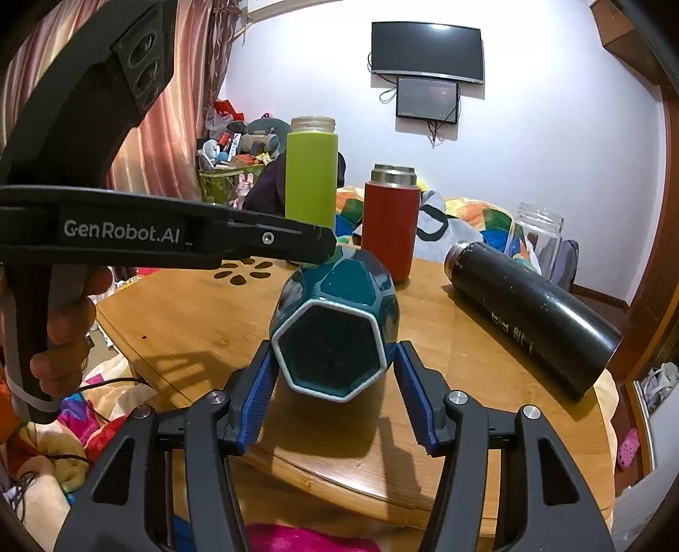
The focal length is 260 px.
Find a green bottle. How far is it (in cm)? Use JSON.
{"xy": [312, 139], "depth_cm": 25.6}
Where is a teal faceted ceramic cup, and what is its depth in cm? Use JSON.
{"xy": [333, 330], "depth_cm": 9.8}
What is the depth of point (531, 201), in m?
1.34
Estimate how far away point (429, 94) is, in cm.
125.9
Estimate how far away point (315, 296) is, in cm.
9.7
